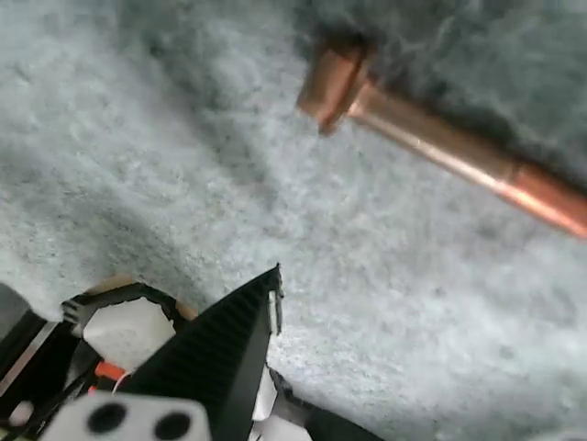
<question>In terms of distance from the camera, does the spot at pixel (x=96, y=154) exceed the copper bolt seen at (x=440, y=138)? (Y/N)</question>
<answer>Y</answer>
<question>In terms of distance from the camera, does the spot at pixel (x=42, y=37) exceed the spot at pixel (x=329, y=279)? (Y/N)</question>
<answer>N</answer>
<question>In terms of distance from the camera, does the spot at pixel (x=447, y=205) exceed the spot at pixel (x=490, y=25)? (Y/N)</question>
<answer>Y</answer>
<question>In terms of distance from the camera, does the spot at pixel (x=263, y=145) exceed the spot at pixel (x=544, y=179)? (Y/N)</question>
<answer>Y</answer>
